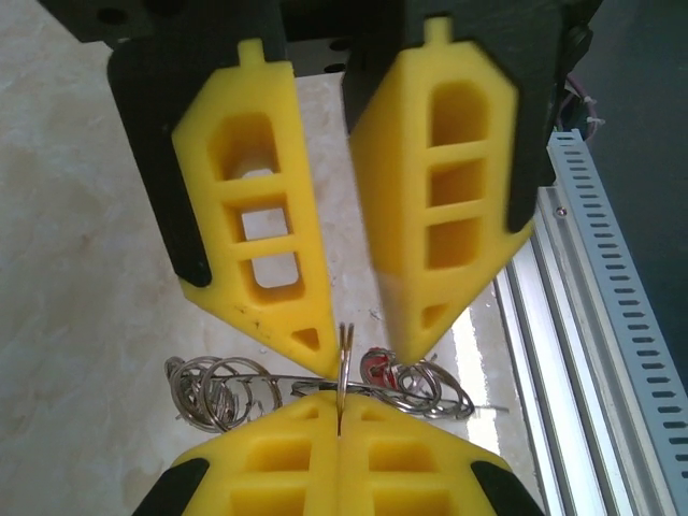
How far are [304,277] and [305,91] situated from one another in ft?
1.42

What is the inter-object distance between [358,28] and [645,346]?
37.3cm

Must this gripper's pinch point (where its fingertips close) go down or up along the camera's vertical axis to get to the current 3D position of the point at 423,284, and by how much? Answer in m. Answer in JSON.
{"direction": "up", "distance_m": 0.030}

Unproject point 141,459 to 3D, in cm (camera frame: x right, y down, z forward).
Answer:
(-13.9, 14.1, 29.7)

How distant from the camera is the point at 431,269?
0.272 ft

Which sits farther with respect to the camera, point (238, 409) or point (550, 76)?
point (238, 409)

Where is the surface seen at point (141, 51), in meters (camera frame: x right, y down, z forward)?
(-0.029, -0.031, 0.062)

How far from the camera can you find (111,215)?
388 mm

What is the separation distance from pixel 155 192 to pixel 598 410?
1.188ft

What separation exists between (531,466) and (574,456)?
34mm

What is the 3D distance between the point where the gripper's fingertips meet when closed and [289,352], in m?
0.02

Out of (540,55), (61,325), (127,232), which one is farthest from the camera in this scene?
(127,232)

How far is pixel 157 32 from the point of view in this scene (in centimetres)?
6.2

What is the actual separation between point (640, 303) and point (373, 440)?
1.261 feet

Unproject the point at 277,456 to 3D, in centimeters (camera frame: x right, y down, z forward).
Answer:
(-1.0, 3.4, 7.3)

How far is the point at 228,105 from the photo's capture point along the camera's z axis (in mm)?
65

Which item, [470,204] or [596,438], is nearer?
[470,204]

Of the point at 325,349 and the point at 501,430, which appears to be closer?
the point at 325,349

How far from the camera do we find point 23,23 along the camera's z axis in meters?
0.51

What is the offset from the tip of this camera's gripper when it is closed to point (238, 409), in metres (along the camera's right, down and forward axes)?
(-0.074, 0.075, 0.219)

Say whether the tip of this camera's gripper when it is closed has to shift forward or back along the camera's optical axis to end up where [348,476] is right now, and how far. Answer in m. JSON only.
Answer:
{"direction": "back", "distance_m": 0.033}

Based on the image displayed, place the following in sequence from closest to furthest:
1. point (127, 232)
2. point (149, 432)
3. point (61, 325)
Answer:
point (149, 432) → point (61, 325) → point (127, 232)

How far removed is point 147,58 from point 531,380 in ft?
1.13

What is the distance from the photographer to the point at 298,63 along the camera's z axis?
0.11 meters

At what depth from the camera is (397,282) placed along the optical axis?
8.6 cm

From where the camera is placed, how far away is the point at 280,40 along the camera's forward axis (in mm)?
64

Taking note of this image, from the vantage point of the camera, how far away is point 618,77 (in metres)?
0.49
